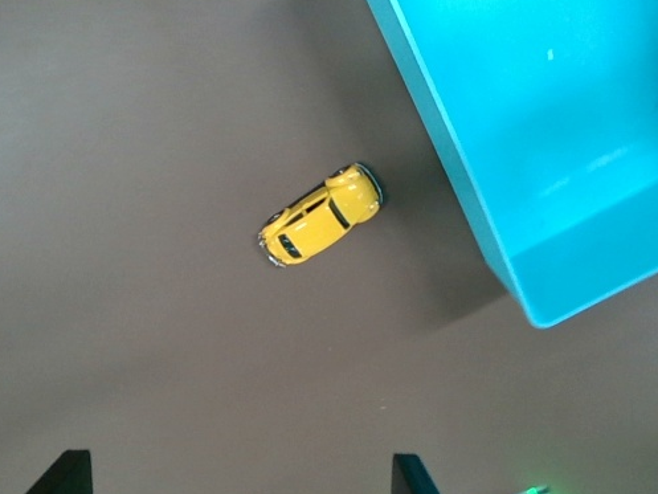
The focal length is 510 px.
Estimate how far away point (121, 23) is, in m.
0.393
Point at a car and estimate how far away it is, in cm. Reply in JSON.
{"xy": [299, 231], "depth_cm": 43.1}
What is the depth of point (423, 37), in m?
0.408
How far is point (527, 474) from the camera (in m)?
0.601
